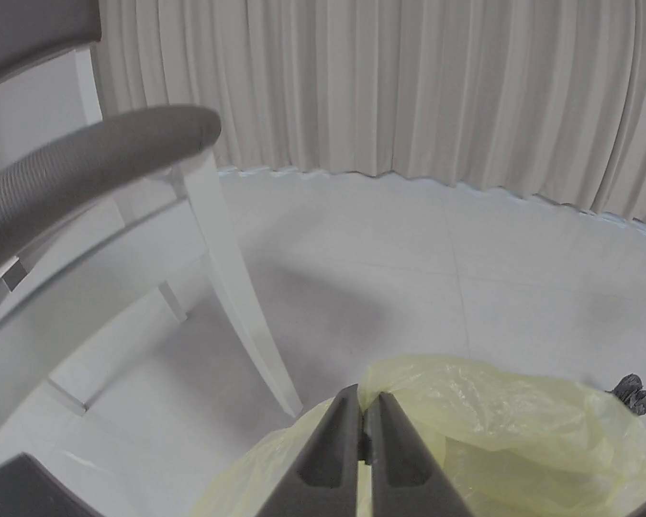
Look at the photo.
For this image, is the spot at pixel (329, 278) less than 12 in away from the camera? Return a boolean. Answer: False
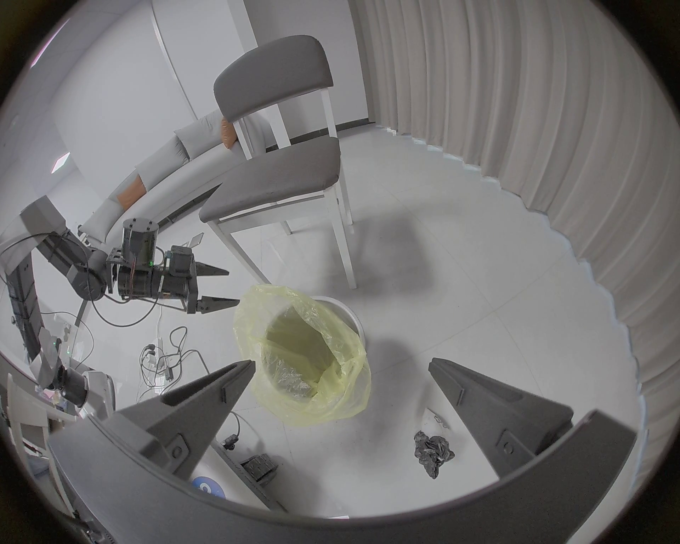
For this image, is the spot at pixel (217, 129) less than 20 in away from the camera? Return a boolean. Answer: False
